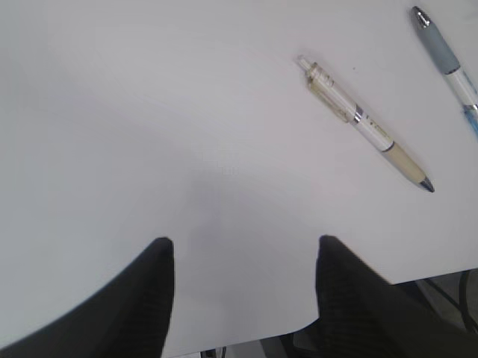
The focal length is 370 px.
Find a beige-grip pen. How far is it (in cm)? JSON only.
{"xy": [323, 85], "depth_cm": 26.2}
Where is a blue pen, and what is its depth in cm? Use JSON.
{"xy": [444, 57], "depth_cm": 27.5}
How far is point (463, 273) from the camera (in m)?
0.34
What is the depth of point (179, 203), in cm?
26.8
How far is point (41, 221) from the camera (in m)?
0.25
